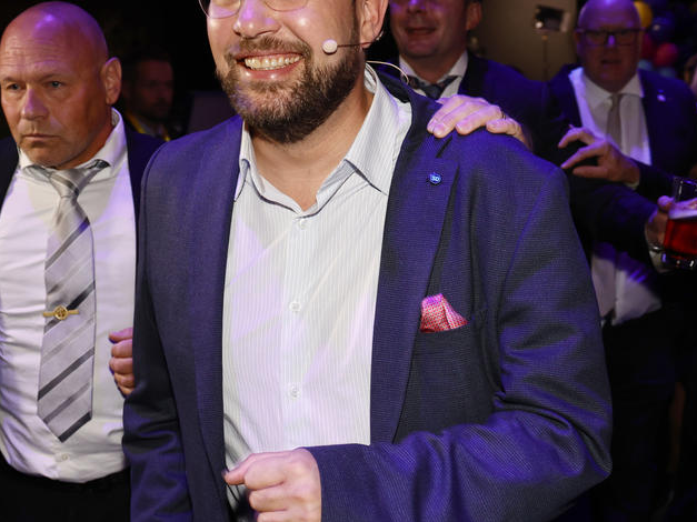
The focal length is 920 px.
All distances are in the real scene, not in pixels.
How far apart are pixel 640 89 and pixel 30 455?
9.09 feet

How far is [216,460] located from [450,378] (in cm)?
41

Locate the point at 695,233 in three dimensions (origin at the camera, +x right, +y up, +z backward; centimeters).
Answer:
(93, 7, -241)

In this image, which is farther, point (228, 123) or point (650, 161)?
point (650, 161)

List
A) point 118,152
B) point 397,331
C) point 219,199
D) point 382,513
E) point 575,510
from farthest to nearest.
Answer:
point 118,152 > point 575,510 > point 219,199 > point 397,331 > point 382,513

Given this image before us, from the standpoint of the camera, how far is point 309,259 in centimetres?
148

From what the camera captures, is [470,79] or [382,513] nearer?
[382,513]

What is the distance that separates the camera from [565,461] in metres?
1.22

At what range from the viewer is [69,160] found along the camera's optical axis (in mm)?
2462

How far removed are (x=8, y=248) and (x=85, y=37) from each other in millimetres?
616

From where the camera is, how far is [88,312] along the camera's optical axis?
2307mm

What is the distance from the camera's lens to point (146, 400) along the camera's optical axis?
66.7 inches

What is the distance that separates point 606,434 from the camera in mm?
1284

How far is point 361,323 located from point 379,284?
9cm

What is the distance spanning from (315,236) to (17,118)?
1.26 metres

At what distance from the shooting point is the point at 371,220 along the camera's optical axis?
58.0 inches

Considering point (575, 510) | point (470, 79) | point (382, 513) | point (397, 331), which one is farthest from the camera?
point (470, 79)

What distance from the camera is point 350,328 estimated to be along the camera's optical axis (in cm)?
143

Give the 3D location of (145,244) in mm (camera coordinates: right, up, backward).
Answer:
(-360, 28, -1657)

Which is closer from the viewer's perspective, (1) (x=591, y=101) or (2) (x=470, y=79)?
(2) (x=470, y=79)

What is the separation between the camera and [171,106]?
5.96 meters

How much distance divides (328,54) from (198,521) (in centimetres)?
80

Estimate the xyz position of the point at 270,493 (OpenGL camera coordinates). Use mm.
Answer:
(-91, -273, -1081)
